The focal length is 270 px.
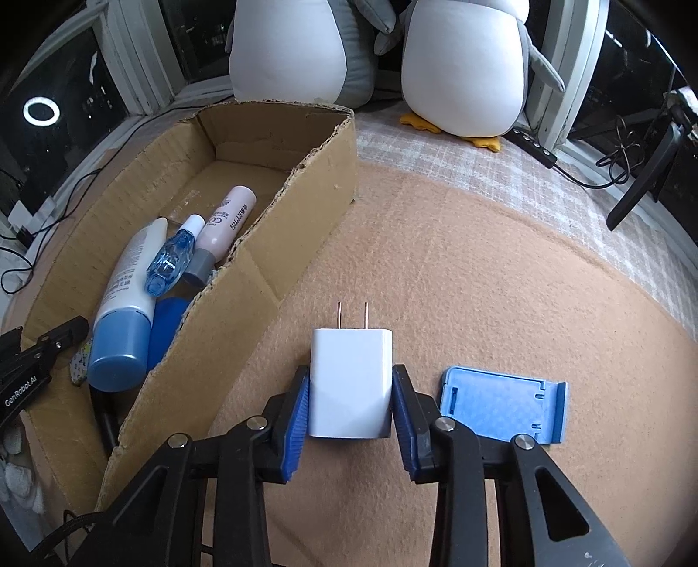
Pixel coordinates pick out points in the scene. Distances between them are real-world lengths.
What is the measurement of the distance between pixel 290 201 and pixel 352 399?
0.278 ft

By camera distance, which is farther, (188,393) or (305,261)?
(305,261)

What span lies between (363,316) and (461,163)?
0.168 m

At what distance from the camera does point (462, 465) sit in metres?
0.057

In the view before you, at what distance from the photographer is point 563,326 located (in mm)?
133

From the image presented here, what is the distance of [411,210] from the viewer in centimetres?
17.4

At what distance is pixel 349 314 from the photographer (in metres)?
0.144

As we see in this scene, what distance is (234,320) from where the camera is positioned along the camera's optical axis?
4.07 inches

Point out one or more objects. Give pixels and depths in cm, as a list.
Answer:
- blue holder (502,404): 11.5 cm
- cardboard box (244,279): 9.8 cm
- white charger (351,384): 10.6 cm

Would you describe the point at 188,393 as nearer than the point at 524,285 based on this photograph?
Yes

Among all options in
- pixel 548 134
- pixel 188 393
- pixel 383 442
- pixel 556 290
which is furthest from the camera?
pixel 548 134

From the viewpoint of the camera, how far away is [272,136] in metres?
0.169

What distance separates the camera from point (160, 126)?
1.020ft

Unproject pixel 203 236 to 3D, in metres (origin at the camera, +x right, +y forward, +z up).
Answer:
(-0.083, 0.133, 0.038)

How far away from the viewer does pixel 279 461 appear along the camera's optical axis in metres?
0.065

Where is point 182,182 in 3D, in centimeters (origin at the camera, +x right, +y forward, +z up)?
(-15.3, 19.3, 11.0)

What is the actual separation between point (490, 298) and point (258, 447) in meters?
0.140

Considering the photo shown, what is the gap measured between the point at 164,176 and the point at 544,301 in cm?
30.8
